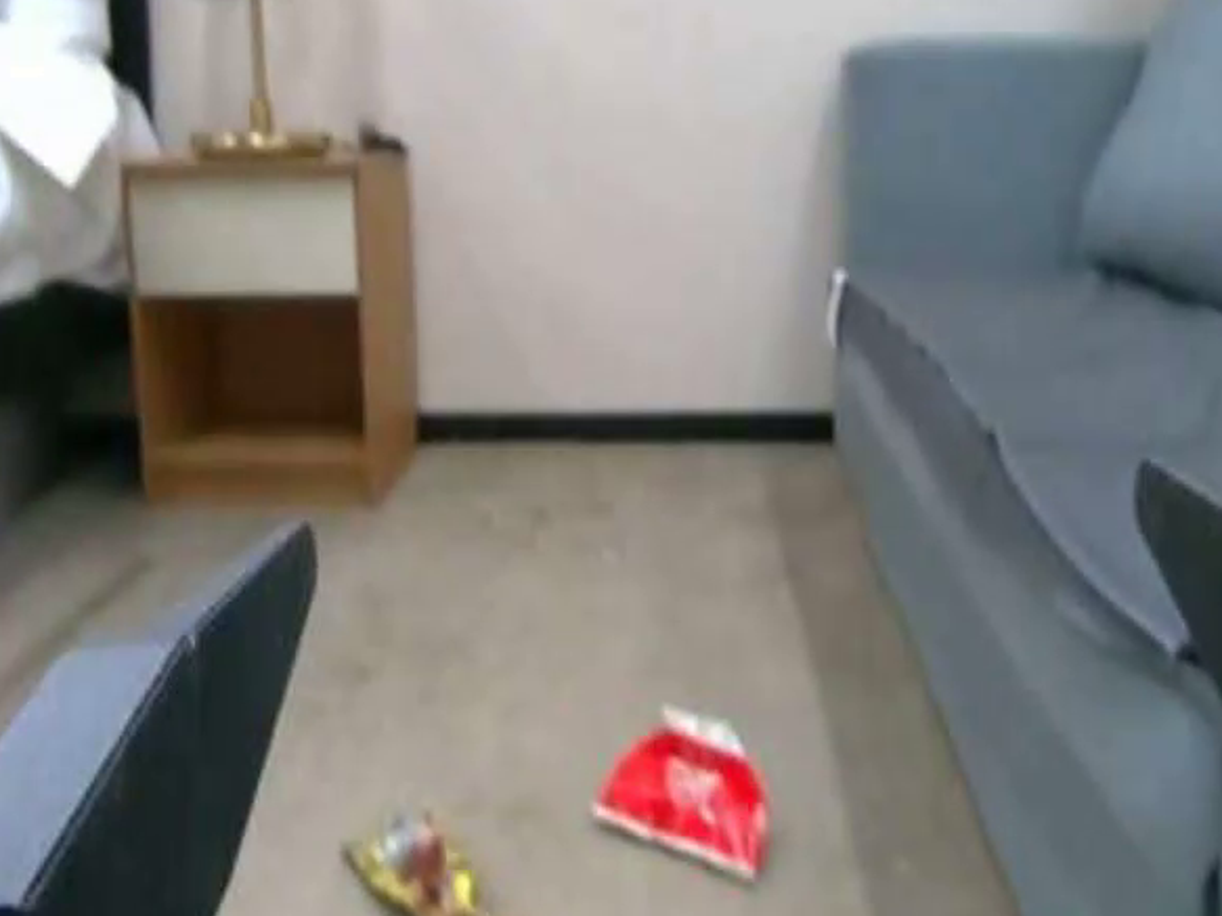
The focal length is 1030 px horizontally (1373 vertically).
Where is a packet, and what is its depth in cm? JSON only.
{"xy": [686, 797], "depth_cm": 95.1}
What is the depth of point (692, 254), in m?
1.99
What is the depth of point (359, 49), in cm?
193.6
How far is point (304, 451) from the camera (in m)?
1.76
